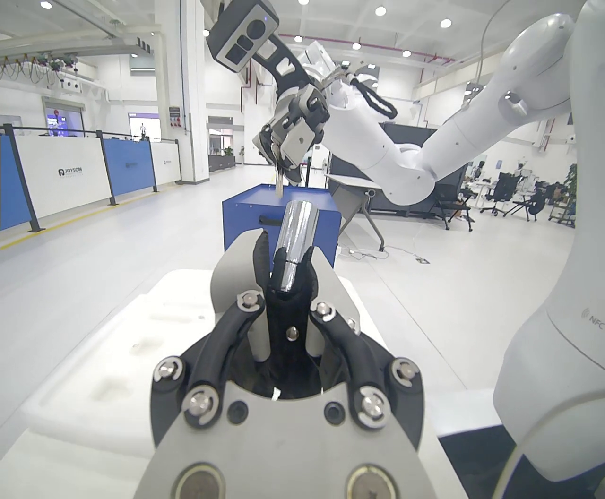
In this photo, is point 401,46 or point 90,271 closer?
point 90,271

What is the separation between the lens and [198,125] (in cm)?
529.7

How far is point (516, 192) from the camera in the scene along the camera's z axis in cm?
488.3

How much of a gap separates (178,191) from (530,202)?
7.947 m

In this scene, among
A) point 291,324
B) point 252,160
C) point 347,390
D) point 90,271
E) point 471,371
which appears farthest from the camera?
point 252,160

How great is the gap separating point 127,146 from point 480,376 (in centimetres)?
554.7

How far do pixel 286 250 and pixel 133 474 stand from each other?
0.353 meters

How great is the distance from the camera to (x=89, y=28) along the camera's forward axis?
3790 millimetres

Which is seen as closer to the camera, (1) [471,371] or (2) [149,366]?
(2) [149,366]

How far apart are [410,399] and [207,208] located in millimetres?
4181

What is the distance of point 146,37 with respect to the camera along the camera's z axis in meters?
4.167

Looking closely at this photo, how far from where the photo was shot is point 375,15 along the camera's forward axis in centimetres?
439.9

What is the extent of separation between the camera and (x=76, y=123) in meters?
4.875

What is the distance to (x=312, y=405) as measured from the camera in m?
0.059

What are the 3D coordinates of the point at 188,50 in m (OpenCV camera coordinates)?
(-1.991, -4.008, 4.216)

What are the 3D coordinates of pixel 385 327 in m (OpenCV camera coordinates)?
(0.628, 0.486, 1.466)

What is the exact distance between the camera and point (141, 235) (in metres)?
2.614
